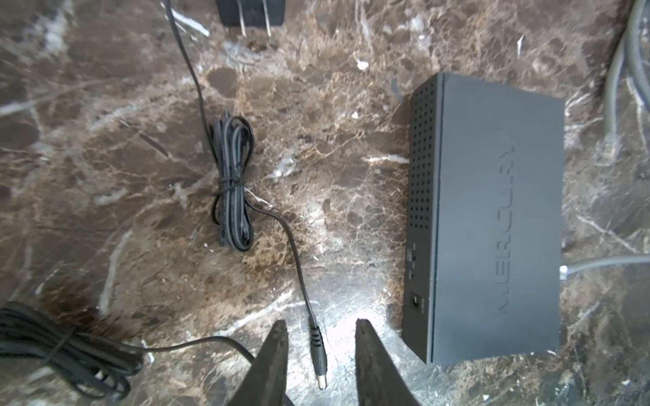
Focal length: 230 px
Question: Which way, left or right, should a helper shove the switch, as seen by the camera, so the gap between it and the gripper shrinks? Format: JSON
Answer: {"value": "left"}

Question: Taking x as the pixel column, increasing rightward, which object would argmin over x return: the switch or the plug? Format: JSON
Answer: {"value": "the plug"}

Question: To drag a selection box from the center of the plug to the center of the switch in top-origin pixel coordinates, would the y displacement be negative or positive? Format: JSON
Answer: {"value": "negative"}

